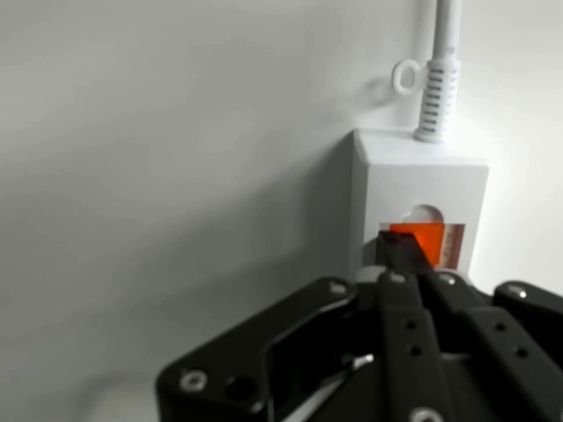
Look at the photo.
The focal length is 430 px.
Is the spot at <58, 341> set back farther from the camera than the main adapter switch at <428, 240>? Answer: Yes
